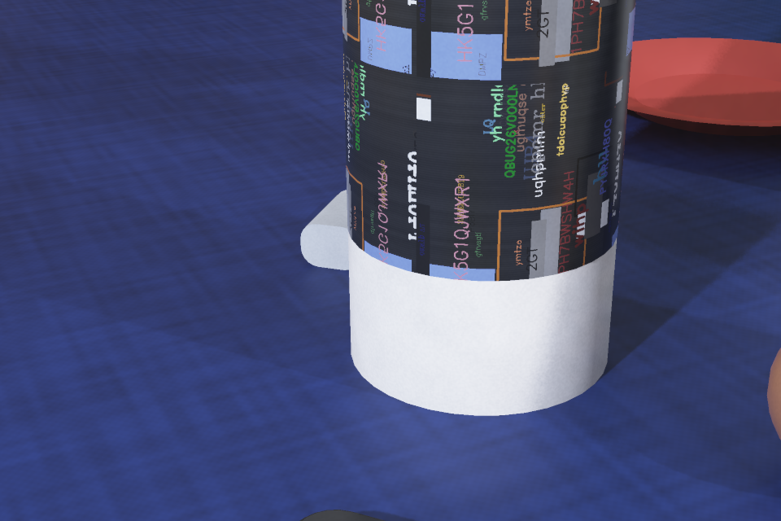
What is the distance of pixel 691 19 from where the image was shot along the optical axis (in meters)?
0.74

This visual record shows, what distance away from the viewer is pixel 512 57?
274 millimetres

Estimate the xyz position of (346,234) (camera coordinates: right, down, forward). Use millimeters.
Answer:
(-15, -9, 394)

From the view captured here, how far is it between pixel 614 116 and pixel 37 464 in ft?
0.56

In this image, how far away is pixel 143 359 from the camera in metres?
0.34

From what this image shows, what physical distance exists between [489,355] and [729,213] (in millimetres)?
176

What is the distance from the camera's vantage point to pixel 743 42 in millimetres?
625

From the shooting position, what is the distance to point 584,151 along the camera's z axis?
29.2 cm

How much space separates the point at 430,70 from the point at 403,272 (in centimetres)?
5.5

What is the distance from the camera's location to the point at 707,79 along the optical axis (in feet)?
1.96

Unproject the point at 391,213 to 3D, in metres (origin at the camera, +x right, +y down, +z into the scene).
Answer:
(0.000, -0.012, 0.301)

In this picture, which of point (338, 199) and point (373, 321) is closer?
point (373, 321)

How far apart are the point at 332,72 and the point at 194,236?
0.23 metres

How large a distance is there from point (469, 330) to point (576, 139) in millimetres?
57

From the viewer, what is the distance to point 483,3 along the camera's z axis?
0.27 m

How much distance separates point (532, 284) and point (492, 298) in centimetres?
1.1

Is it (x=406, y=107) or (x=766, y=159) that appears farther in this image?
(x=766, y=159)

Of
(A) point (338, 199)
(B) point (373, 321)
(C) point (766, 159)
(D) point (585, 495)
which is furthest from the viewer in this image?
(C) point (766, 159)

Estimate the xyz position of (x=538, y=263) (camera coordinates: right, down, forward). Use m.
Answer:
(0.038, 0.001, 0.298)

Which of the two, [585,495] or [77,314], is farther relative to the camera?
[77,314]

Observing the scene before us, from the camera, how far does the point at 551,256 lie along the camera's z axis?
0.980ft

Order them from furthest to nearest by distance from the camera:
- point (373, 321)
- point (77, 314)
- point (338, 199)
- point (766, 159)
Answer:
point (766, 159) → point (338, 199) → point (77, 314) → point (373, 321)

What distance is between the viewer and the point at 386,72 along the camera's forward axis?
287 mm
